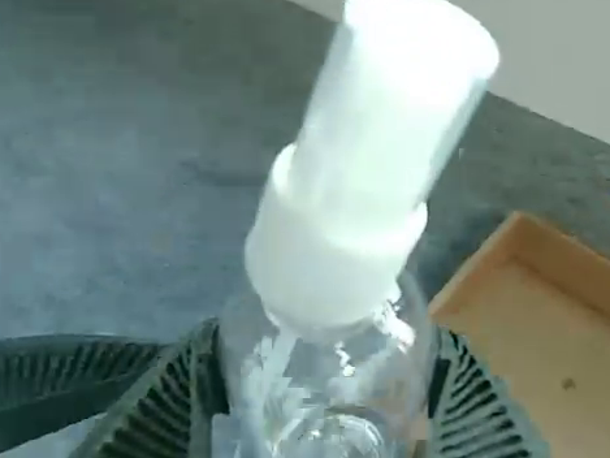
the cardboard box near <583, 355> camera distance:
0.335 m.
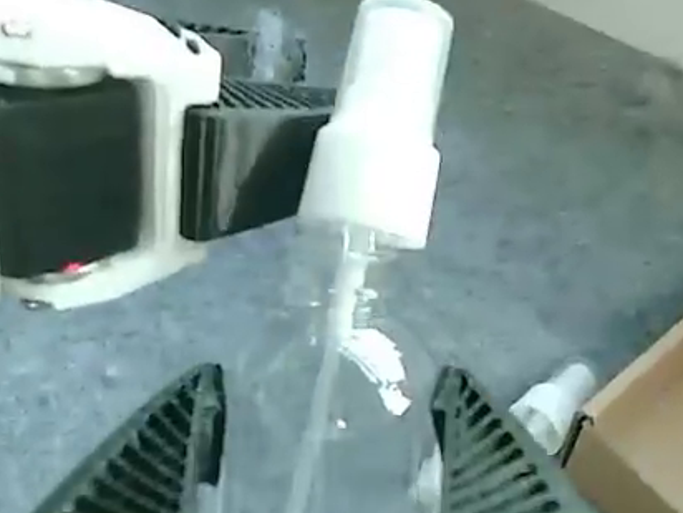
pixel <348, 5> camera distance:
0.527 m.
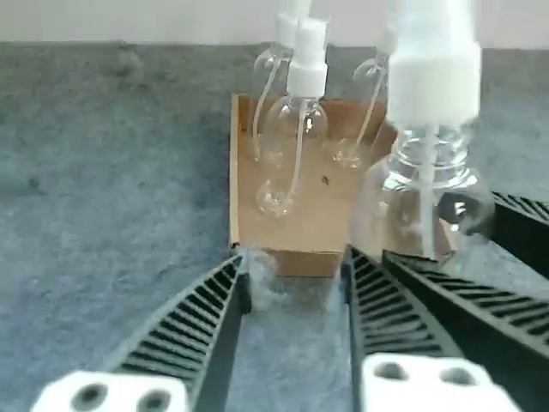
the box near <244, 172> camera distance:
0.327 m.
